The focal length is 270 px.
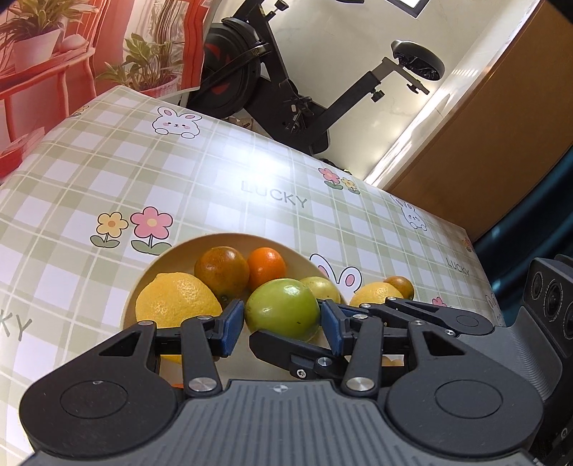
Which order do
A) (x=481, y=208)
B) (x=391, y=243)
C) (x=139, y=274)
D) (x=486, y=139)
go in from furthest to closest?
(x=481, y=208)
(x=486, y=139)
(x=391, y=243)
(x=139, y=274)

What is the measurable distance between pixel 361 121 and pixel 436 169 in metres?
0.640

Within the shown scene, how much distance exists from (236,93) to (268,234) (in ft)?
3.147

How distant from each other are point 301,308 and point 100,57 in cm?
86.2

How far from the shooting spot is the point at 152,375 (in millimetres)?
59

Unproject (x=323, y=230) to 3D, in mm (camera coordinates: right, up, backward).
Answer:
(53, 14, -333)

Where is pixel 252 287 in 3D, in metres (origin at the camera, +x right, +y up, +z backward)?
(-0.023, -0.037, -0.216)

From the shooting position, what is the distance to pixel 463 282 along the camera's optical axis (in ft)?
1.439

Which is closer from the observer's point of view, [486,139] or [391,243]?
[391,243]

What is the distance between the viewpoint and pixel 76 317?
0.493 ft

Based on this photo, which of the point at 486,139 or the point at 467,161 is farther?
the point at 467,161

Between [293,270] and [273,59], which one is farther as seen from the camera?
[273,59]

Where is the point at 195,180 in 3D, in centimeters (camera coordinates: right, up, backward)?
(-9.6, 6.9, -28.6)

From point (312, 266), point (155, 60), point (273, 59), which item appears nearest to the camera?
point (312, 266)

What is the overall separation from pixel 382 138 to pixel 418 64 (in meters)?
0.496

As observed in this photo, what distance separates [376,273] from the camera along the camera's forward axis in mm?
330

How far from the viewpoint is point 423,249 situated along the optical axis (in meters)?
0.428

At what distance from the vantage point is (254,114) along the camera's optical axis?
3.512ft

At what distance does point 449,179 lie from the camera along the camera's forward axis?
23.48 inches

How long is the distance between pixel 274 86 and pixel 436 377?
1074mm

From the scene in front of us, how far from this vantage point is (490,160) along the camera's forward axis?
508 millimetres

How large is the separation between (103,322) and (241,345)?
10.9cm

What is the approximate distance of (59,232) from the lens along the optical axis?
0.176 metres
